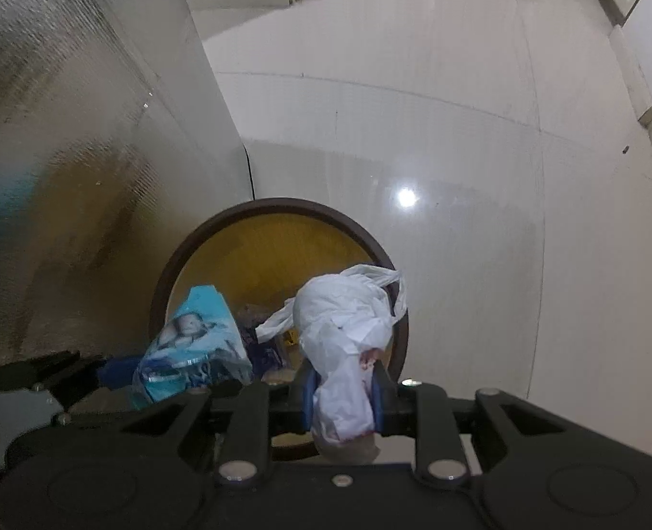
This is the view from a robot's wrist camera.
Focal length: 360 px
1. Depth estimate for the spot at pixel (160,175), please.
0.356 metres.
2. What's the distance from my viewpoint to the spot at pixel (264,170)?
0.662 metres.
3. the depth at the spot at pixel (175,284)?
0.339 metres.
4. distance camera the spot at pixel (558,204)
0.604 metres.
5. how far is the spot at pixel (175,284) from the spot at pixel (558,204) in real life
0.688 metres.
